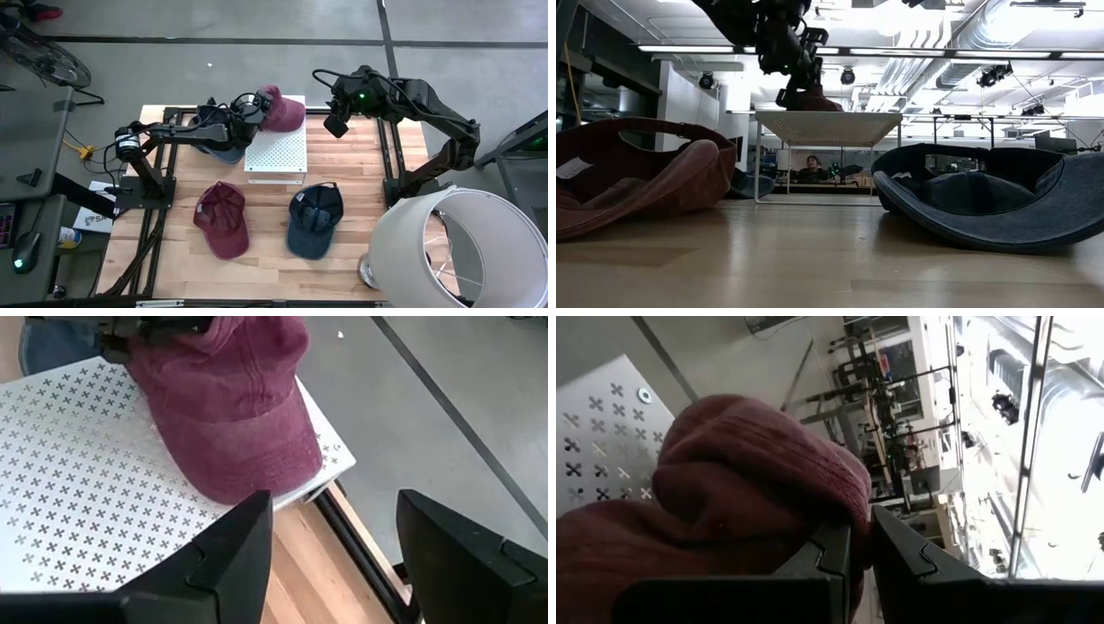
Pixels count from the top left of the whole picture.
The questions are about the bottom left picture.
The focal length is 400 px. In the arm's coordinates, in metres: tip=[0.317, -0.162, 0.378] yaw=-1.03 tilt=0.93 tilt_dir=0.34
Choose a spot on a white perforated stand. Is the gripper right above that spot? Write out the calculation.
White perforated stand: at (63, 504)
Where the gripper would land: (233, 616)
Error right in the picture ≈ -0.146 m
Error up in the picture ≈ 0.076 m
Picture right, in the arm's axes = (cos(yaw), sin(yaw)) = (cos(-1.03), sin(-1.03)) = (0.515, -0.857)
Picture up, in the arm's axes = (-sin(yaw), cos(yaw)) = (0.857, 0.515)
Move = error right * picture right + error up * picture up = -0.146 * (0.515, -0.857) + 0.076 * (0.857, 0.515) = (-0.010, 0.164) m
Goal = tip + move = (0.317, -0.162) + (-0.010, 0.164) = (0.307, 0.002) m
Distance to move = sqrt((-0.010)^2 + 0.164^2) = 0.164 m
Lined up (within 0.02 m)? 0.164 >= 0.02, so no
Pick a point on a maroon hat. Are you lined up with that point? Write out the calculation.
Maroon hat: at (231, 393)
Where the gripper would land: (233, 616)
Error right in the picture ≈ -0.026 m
Error up in the picture ≈ 0.168 m
Picture right, in the arm's axes = (cos(yaw), sin(yaw)) = (cos(-1.03), sin(-1.03)) = (0.515, -0.857)
Picture up, in the arm's axes = (-sin(yaw), cos(yaw)) = (0.857, 0.515)
Move = error right * picture right + error up * picture up = -0.026 * (0.515, -0.857) + 0.168 * (0.857, 0.515) = (0.131, 0.109) m
Goal = tip + move = (0.317, -0.162) + (0.131, 0.109) = (0.448, -0.053) m
Distance to move = sqrt(0.131^2 + 0.109^2) = 0.170 m
Lined up (within 0.02 m)? 0.170 >= 0.02, so no
